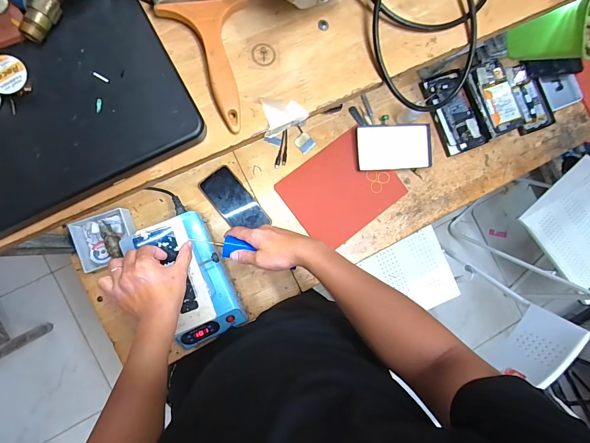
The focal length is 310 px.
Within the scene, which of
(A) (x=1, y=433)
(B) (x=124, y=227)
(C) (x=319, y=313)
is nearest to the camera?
(C) (x=319, y=313)

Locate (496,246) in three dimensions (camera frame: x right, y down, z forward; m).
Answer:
(0.931, 0.116, 1.435)

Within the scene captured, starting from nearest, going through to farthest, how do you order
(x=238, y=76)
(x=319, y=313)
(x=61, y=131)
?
(x=61, y=131)
(x=238, y=76)
(x=319, y=313)

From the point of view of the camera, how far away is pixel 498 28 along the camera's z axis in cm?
33.7

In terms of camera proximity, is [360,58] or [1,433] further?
[1,433]

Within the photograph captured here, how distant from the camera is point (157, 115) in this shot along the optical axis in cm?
27.2

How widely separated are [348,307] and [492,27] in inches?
14.55

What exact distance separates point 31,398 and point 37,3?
5.133 ft

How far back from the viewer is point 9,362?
1234mm

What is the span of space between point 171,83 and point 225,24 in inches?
3.41

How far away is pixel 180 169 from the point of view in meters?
0.296

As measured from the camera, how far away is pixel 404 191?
2.358ft

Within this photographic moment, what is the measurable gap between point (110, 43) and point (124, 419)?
385 mm

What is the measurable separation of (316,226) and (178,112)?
46.9 cm

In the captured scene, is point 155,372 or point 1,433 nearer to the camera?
point 155,372

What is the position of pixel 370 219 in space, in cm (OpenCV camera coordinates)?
(17.1, -0.5, 71.0)

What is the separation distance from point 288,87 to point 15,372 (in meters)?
1.613

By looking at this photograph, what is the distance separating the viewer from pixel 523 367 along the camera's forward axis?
0.673 m

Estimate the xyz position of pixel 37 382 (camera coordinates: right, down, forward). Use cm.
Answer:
(-102.7, 64.1, 123.8)

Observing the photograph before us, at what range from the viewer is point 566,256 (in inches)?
39.69

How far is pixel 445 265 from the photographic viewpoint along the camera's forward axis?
98.3 cm

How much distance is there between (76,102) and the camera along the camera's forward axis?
0.866 feet

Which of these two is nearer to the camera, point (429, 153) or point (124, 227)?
point (124, 227)
